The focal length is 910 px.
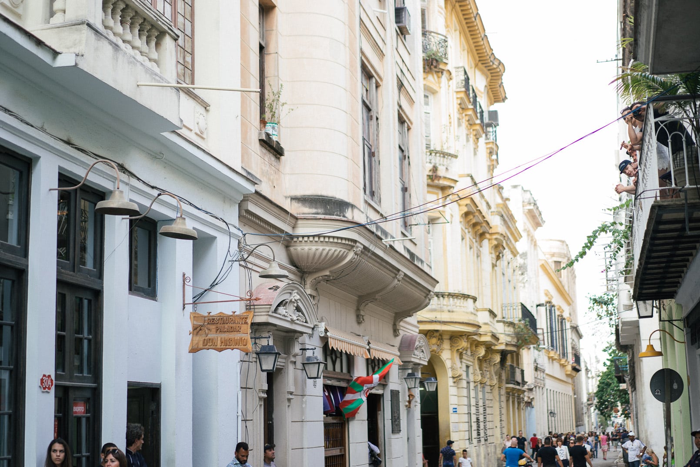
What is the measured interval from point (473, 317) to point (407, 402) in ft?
30.4

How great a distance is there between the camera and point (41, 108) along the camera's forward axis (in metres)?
8.46

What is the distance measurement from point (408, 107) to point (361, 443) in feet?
26.7

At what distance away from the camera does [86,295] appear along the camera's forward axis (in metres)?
9.38

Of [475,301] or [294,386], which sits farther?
[475,301]

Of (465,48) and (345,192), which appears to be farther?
(465,48)

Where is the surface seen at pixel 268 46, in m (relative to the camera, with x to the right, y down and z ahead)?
(-1.33, -3.03, 14.85)

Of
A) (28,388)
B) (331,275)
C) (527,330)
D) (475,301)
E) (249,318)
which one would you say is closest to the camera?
(28,388)

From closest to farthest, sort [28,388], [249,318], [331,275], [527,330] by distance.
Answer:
[28,388], [249,318], [331,275], [527,330]

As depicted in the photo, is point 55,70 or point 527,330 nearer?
point 55,70

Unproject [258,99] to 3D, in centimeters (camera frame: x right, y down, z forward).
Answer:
(-139, -205, 1391)

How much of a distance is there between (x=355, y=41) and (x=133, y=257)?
7.48m

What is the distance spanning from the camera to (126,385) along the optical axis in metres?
9.75

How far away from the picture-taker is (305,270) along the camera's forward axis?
1508 cm

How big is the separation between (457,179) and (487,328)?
22.0ft

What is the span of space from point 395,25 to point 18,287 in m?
14.2

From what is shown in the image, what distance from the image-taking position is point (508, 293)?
146 ft

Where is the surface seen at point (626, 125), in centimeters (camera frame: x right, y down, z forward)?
(729, -284, 2409)

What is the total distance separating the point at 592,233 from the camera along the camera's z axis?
20141mm

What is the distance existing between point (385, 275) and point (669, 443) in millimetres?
6959

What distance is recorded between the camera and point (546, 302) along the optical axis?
6191 centimetres

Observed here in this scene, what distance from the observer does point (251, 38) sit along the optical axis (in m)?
13.6

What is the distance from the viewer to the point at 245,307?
12.5 m
